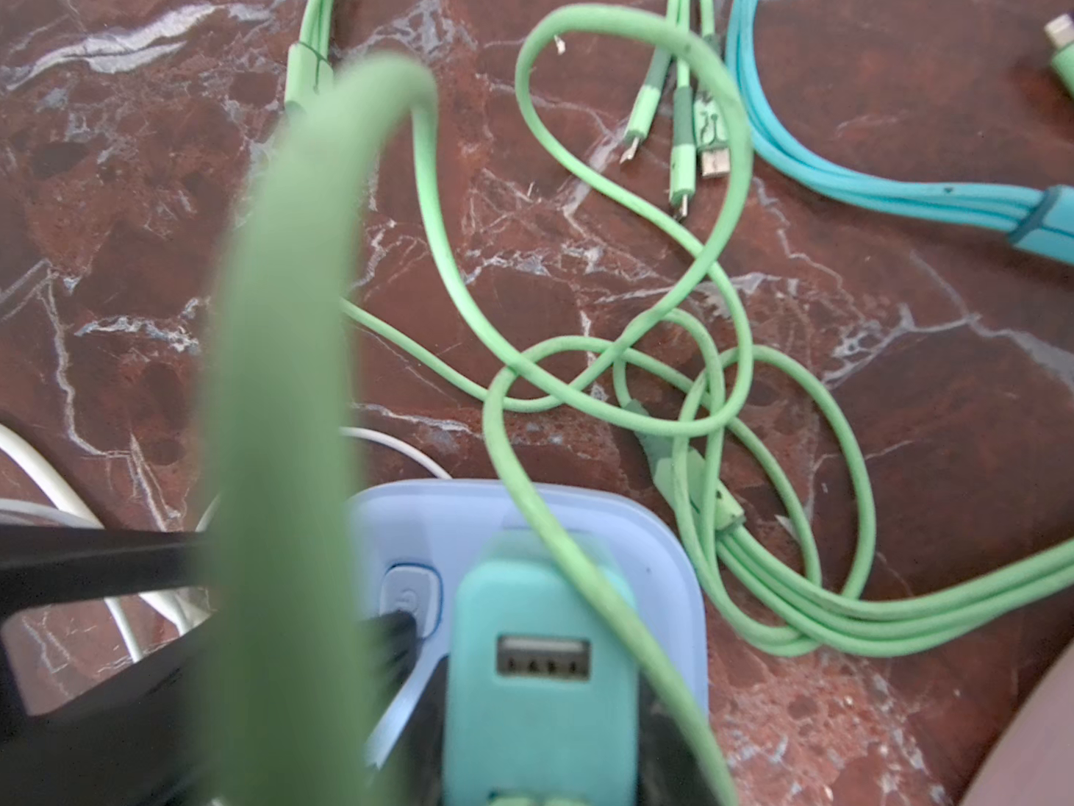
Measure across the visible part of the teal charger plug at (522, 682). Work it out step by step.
Real size ≈ 2.5 cm
Endpoints: (447, 681), (638, 684)
Apparent size = √((638 − 447)² + (684 − 681)²) = 191 px
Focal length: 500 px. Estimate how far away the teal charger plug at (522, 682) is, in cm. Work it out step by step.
Distance from the camera = focal length × real size / apparent size = 500 × 2.5 / 191 = 6.5 cm
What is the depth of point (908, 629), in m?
0.121
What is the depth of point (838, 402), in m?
0.137
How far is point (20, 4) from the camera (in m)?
0.215
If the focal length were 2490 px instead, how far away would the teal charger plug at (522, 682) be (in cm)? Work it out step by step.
Distance from the camera = focal length × real size / apparent size = 2490 × 2.5 / 191 = 32.6 cm
